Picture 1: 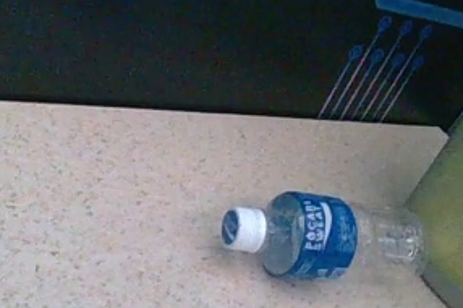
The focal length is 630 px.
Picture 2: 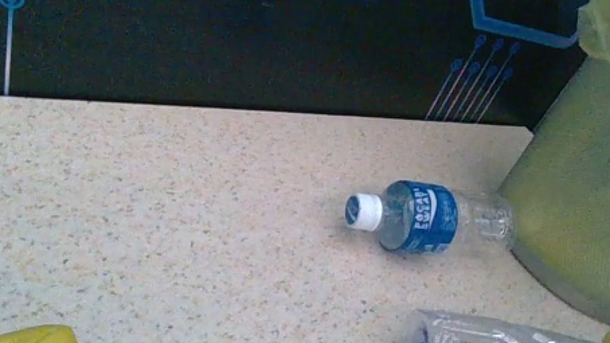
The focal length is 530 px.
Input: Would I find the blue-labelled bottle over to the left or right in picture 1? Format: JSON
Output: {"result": "right"}
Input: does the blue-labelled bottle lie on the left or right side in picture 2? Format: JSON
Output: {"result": "right"}
